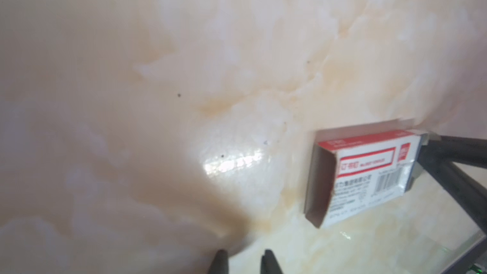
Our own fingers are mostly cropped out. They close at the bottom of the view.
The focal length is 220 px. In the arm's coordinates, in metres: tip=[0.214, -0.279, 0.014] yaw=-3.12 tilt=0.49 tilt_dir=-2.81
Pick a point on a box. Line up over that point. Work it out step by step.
Box: pixel (361, 167)
Where the gripper would land: (234, 250)
Error right in the image: about 0.065 m
Error up in the image: about 0.032 m
Image right, in the arm's axes = (cos(yaw), sin(yaw)) = (cos(-3.12), sin(-3.12)) = (-1.000, -0.022)
Image up, in the arm's axes = (-sin(yaw), cos(yaw)) = (0.022, -1.000)
Move = error right * image right + error up * image up = 0.065 * (-1.000, -0.022) + 0.032 * (0.022, -1.000) = (-0.064, -0.033) m
Goal = tip + move = (0.214, -0.279) + (-0.064, -0.033) = (0.150, -0.312) m
Distance to move = sqrt((-0.064)^2 + (-0.033)^2) = 0.072 m
Lined up before moving (within 0.02 m)? 0.072 >= 0.02, so no
